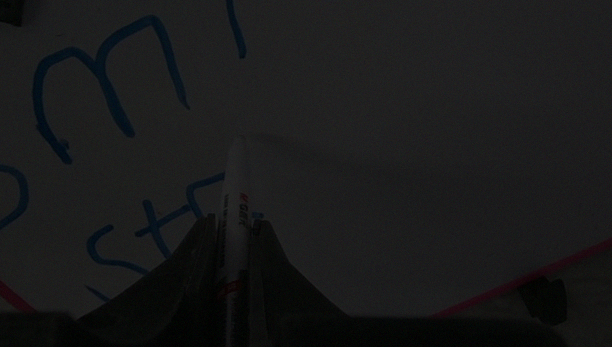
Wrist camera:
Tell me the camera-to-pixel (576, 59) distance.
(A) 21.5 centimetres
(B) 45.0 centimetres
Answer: (A) 21.5 centimetres
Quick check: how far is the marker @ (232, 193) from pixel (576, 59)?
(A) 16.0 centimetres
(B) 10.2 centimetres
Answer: (A) 16.0 centimetres
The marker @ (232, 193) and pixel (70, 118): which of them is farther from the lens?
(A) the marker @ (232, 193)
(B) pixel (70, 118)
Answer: (B) pixel (70, 118)
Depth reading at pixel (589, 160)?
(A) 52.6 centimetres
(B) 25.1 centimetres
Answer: (B) 25.1 centimetres
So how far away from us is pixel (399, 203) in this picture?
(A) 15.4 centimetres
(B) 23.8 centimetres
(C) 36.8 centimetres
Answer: (B) 23.8 centimetres
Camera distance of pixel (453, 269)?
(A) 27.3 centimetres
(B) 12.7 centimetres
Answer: (A) 27.3 centimetres
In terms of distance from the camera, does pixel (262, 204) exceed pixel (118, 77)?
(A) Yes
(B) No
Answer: (A) Yes
